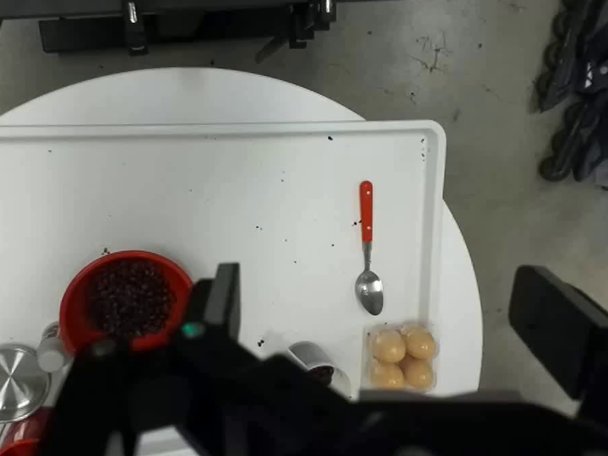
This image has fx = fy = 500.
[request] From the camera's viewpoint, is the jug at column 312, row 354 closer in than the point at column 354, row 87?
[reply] yes
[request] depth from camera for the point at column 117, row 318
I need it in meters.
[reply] 0.624
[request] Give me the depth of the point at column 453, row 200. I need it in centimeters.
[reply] 159.5
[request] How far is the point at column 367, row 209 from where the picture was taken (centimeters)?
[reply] 70.1
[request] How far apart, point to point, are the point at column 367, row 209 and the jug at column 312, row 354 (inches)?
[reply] 8.6
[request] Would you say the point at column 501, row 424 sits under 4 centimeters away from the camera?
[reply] no
